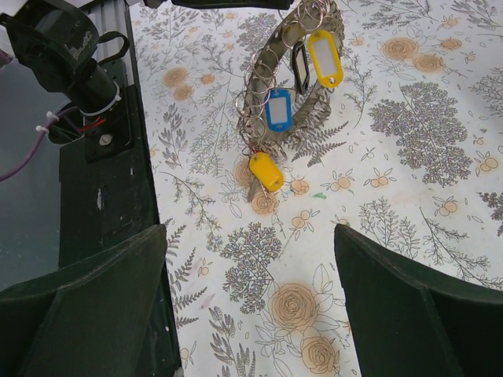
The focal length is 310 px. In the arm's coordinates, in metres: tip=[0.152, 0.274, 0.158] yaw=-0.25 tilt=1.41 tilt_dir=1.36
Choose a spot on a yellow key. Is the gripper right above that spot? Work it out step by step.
Yellow key: pixel (264, 169)
Where the gripper would land: (289, 295)
Offset right in the picture ≈ -0.012 m
Offset up in the picture ≈ 0.107 m
Picture right, in the arm's axes = (cos(yaw), sin(yaw)) = (cos(-0.25), sin(-0.25)) = (0.969, -0.247)
Picture up, in the arm's axes = (-sin(yaw), cos(yaw)) = (0.247, 0.969)
Move = offset right × picture right + offset up × picture up = -0.012 × (0.969, -0.247) + 0.107 × (0.247, 0.969) = (0.015, 0.107) m
Target = tip + move = (0.152, 0.274) + (0.015, 0.107) = (0.167, 0.381) m
Distance to move = √(0.015² + 0.107²) = 0.108 m
Lined up (within 0.02 m)? 0.108 ≥ 0.02, so no
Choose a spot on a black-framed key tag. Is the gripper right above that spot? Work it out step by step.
Black-framed key tag: pixel (299, 55)
Where the gripper would land: (289, 295)
Offset right in the picture ≈ 0.034 m
Offset up in the picture ≈ 0.161 m
Picture right, in the arm's axes = (cos(yaw), sin(yaw)) = (cos(-0.25), sin(-0.25)) = (0.969, -0.247)
Picture up, in the arm's axes = (-sin(yaw), cos(yaw)) = (0.247, 0.969)
Move = offset right × picture right + offset up × picture up = 0.034 × (0.969, -0.247) + 0.161 × (0.247, 0.969) = (0.073, 0.148) m
Target = tip + move = (0.152, 0.274) + (0.073, 0.148) = (0.225, 0.422) m
Distance to move = √(0.073² + 0.148²) = 0.165 m
Lined up (within 0.02 m)? 0.165 ≥ 0.02, so no
